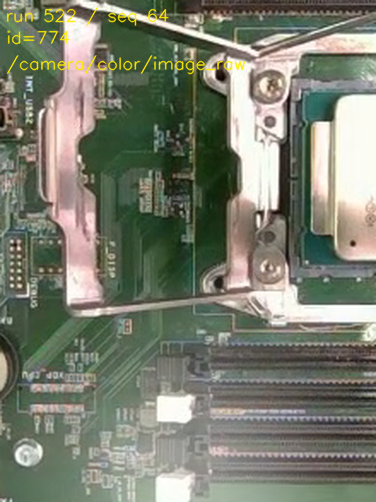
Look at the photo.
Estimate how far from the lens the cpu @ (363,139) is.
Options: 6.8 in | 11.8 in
6.8 in
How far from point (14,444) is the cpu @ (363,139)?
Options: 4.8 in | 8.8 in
4.8 in
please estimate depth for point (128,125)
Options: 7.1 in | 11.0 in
7.1 in
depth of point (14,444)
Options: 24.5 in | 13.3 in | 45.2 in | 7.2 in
7.2 in
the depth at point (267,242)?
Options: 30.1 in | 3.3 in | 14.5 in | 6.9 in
6.9 in
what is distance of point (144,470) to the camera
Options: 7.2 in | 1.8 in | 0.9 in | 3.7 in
7.2 in
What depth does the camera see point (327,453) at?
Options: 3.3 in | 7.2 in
7.2 in
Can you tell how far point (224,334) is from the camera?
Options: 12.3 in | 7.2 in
7.2 in
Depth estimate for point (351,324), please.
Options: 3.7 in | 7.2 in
7.2 in
